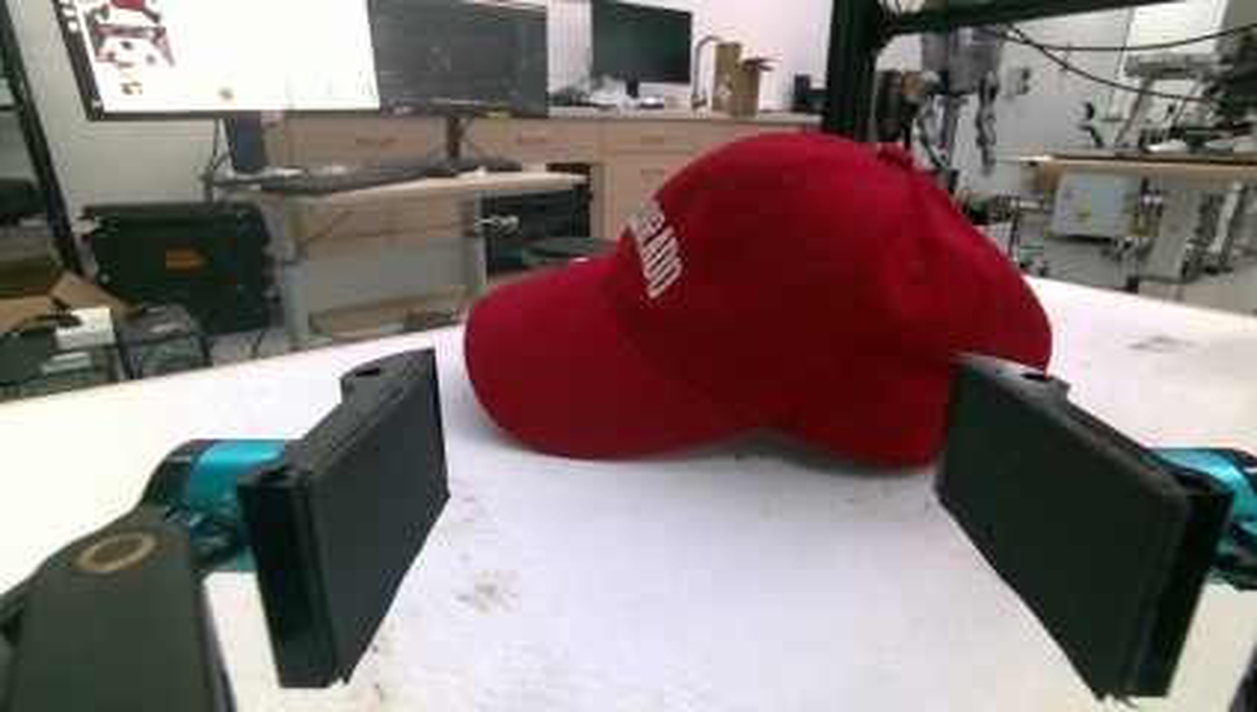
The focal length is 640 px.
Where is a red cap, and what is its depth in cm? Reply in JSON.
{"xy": [787, 298], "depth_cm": 24.1}
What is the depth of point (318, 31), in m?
1.363
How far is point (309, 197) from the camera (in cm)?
126.0
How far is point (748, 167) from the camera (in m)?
0.251
